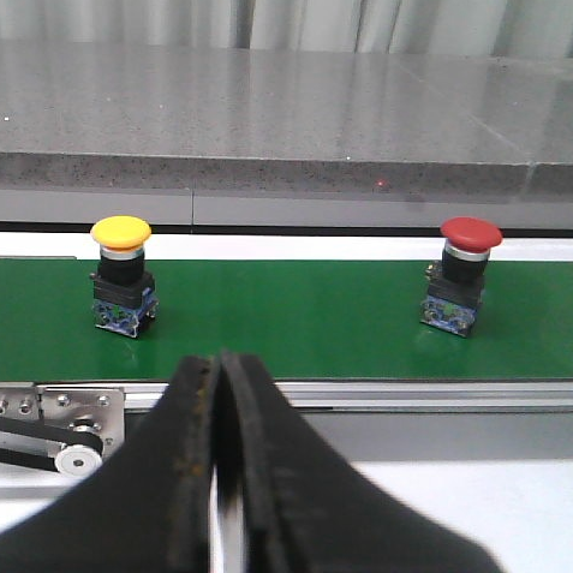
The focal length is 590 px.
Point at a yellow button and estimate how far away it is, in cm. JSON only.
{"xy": [123, 233], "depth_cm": 37.2}
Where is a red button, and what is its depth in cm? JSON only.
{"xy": [475, 236], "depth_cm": 38.9}
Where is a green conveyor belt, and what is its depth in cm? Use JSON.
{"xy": [320, 320], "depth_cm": 42.4}
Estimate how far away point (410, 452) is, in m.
0.41
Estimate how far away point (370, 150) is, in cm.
66.6
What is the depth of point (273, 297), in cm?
44.9
